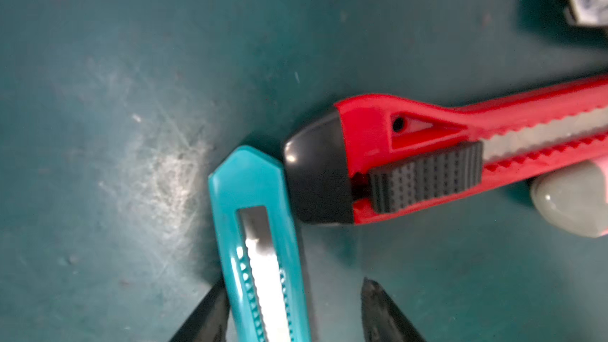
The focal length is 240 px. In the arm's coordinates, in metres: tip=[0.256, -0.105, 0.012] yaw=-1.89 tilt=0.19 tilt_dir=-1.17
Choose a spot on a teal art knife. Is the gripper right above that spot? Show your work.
Teal art knife: at (261, 248)
Spot straight below the gripper: (297, 295)
Offset right in the picture ≈ -0.012 m
Offset up in the picture ≈ 0.027 m
Picture right, in the arm's axes = (cos(yaw), sin(yaw)) = (cos(-1.89), sin(-1.89)) = (-0.314, -0.949)
Picture up, in the arm's axes = (-sin(yaw), cos(yaw)) = (0.949, -0.314)
Move = offset right * picture right + offset up * picture up = -0.012 * (-0.314, -0.949) + 0.027 * (0.949, -0.314) = (0.029, 0.003) m
Target = tip + move = (0.256, -0.105) + (0.029, 0.003) = (0.285, -0.102) m
Length of the move = sqrt(0.029^2 + 0.003^2) = 0.029 m
Lined up (within 0.02 m)? 0.029 >= 0.02, so no
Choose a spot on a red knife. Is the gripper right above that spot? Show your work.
Red knife: at (439, 159)
Spot straight below the gripper: (297, 295)
Offset right in the picture ≈ 0.038 m
Offset up in the picture ≈ 0.058 m
Picture right, in the arm's axes = (cos(yaw), sin(yaw)) = (cos(-1.89), sin(-1.89)) = (-0.314, -0.949)
Picture up, in the arm's axes = (-sin(yaw), cos(yaw)) = (0.949, -0.314)
Move = offset right * picture right + offset up * picture up = 0.038 * (-0.314, -0.949) + 0.058 * (0.949, -0.314) = (0.043, -0.054) m
Target = tip + move = (0.256, -0.105) + (0.043, -0.054) = (0.299, -0.159) m
Length of the move = sqrt(0.043^2 + (-0.054)^2) = 0.069 m
Lined up (within 0.02 m)? 0.069 >= 0.02, so no
